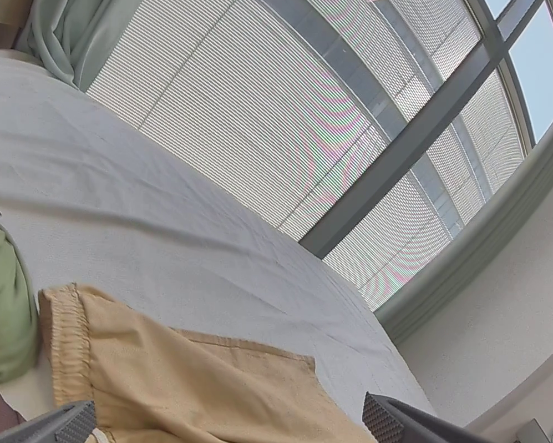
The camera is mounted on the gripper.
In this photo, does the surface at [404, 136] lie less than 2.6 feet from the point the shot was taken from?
no

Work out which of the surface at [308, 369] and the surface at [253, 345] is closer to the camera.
the surface at [253, 345]

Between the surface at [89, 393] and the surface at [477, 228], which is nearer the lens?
the surface at [89, 393]

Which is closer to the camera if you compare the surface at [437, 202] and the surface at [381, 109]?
the surface at [381, 109]

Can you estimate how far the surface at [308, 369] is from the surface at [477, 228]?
5.6 feet

